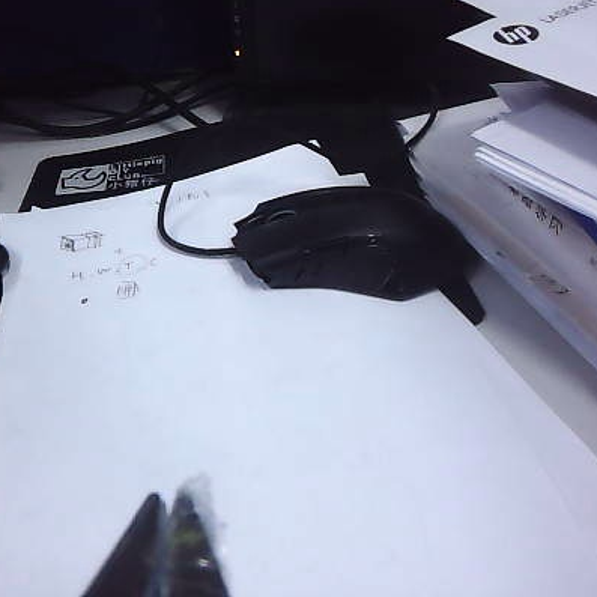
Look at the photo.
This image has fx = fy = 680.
Q: In this image, is the black mouse at (364, 239) narrower than 10 cm?
A: yep
Q: Next: overall length of the black mouse at (364, 239). Round it.
A: ~12 cm
